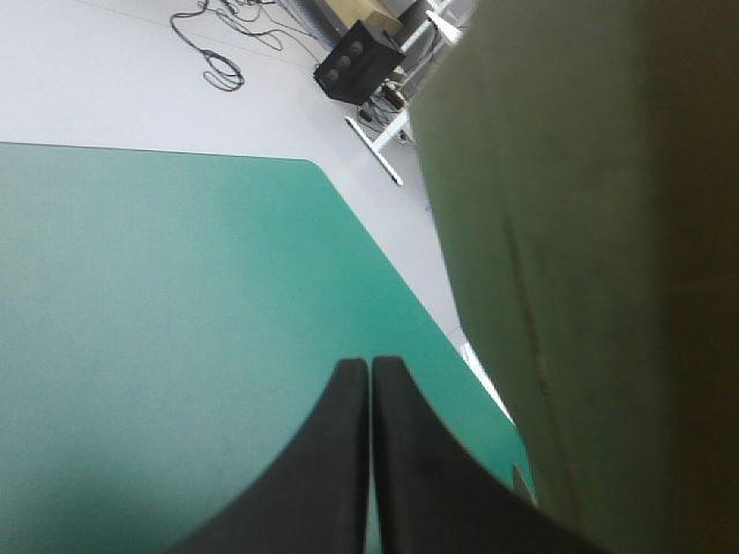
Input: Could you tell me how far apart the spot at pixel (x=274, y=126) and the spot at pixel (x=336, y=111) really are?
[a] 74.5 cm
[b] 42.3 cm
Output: a
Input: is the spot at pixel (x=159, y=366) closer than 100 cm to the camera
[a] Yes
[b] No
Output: a
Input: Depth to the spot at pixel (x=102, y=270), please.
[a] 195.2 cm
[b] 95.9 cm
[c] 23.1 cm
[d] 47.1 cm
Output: d
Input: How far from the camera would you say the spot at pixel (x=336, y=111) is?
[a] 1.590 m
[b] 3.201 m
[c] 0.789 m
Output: b
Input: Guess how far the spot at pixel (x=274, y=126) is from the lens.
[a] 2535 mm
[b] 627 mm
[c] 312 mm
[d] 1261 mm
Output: a
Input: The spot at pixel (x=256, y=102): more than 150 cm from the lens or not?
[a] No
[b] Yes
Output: b
